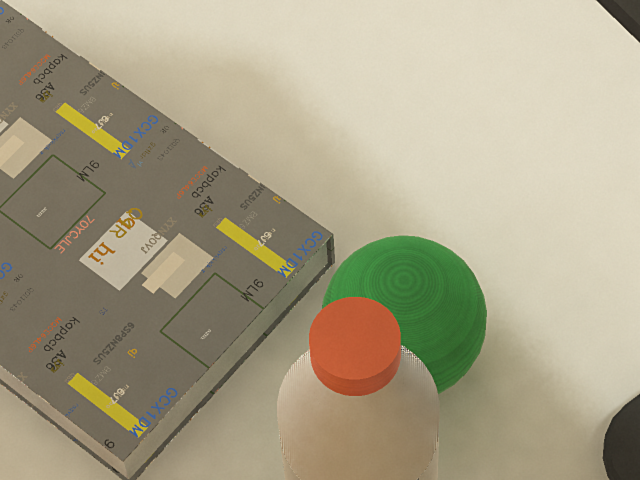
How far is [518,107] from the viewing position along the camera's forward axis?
96.3 cm

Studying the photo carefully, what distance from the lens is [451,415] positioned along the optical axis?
0.893 m

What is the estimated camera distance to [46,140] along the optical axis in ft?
3.059

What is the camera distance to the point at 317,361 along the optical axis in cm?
70.7

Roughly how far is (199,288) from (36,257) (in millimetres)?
70

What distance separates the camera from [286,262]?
35.43 inches

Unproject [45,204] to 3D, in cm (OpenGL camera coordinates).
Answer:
(-11.5, 1.5, -91.7)

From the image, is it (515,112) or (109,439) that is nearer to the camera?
(109,439)

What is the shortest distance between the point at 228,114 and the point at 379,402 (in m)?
0.272

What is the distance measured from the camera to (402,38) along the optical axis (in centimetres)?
98.2

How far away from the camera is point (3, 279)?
90.1 cm

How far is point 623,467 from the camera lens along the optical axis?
2.851 ft

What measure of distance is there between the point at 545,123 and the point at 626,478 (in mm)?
174

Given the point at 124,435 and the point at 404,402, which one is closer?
the point at 404,402

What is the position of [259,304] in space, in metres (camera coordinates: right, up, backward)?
(-0.025, -0.026, -0.891)

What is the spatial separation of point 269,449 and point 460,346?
9.4 centimetres

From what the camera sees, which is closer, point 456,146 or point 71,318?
point 71,318
